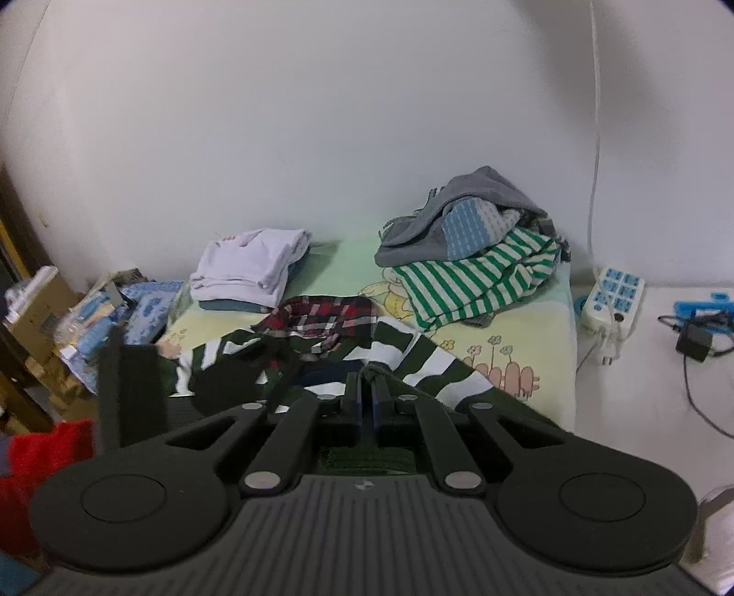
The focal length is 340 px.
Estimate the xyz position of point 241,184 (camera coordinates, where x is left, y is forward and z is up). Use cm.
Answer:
(30.3, 73.5, 27.6)

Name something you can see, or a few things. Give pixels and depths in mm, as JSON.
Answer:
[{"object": "folded white garment", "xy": [250, 266], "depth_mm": 625}, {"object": "pale cartoon-print mattress", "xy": [532, 321], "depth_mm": 408}]

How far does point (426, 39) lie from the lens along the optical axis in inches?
16.92

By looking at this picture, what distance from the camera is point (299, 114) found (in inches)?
23.11

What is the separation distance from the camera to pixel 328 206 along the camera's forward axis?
0.709 meters

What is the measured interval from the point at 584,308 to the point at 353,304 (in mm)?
399

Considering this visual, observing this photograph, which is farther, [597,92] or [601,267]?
[601,267]

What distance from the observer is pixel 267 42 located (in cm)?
49.6

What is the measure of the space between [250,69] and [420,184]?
0.425m

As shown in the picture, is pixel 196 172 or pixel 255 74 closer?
pixel 255 74

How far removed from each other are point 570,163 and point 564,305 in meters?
0.267

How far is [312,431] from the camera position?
77mm

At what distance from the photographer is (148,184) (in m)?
0.829

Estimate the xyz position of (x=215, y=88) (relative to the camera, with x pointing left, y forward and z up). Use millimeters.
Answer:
(337, 585, 464)

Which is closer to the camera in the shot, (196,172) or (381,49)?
(381,49)

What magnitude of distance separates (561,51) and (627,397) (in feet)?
1.801

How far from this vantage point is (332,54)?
490 millimetres

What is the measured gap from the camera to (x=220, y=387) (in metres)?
0.178
